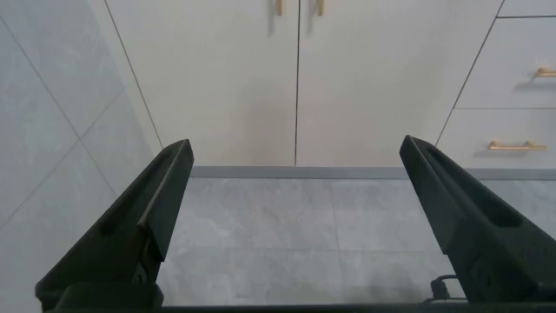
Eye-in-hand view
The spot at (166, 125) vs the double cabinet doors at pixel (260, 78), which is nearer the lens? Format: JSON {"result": "double cabinet doors at pixel (260, 78)"}
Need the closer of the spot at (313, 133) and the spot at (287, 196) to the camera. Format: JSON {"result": "spot at (313, 133)"}
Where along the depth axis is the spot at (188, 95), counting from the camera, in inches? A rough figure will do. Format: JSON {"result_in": 30}
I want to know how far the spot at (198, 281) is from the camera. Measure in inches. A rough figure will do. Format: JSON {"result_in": 31}
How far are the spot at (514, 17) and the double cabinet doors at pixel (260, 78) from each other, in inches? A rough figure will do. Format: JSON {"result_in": 22}
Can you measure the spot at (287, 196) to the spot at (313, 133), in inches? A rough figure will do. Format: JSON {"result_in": 11}
